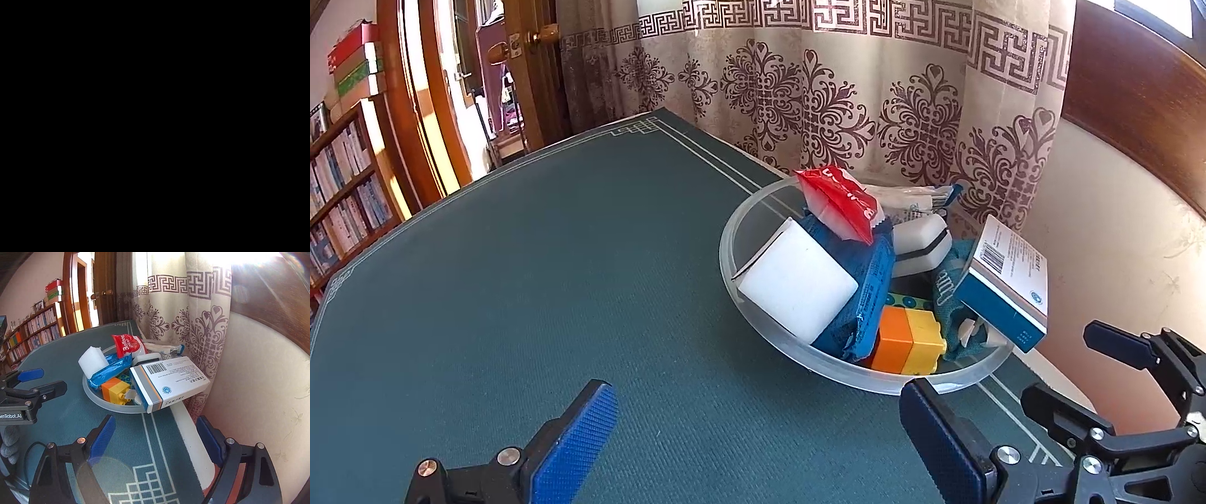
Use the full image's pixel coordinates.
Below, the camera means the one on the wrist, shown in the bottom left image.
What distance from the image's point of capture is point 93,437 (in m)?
0.07

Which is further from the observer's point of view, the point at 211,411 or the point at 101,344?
the point at 101,344

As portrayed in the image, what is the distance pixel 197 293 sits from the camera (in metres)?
0.14

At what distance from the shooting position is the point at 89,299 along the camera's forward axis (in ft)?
6.29

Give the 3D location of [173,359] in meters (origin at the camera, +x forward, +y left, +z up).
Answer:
(0.185, -0.029, 0.038)

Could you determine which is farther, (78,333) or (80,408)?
(78,333)

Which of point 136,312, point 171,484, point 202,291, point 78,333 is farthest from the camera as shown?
point 136,312

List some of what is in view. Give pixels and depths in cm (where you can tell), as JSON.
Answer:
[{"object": "clear bowl", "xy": [91, 393]}, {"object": "white-blue medicine box", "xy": [166, 382], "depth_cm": 15.2}, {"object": "bookshelf", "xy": [32, 333]}, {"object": "white sponge block", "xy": [92, 360], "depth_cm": 19.0}, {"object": "orange-yellow toy brick", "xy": [116, 390], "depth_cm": 17.4}, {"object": "red packet", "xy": [126, 345], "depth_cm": 21.9}]

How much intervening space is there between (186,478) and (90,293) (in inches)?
129.63

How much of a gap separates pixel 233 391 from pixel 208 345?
0.327 feet

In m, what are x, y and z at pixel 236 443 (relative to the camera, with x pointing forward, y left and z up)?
(0.064, -0.060, -0.044)

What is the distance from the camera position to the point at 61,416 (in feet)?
0.56

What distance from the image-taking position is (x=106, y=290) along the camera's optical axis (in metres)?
0.64

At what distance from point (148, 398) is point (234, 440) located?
0.10 metres

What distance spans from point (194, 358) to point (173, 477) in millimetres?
213

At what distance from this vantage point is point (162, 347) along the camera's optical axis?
0.25m

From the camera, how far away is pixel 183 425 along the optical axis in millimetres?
171

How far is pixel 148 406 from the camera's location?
0.418ft
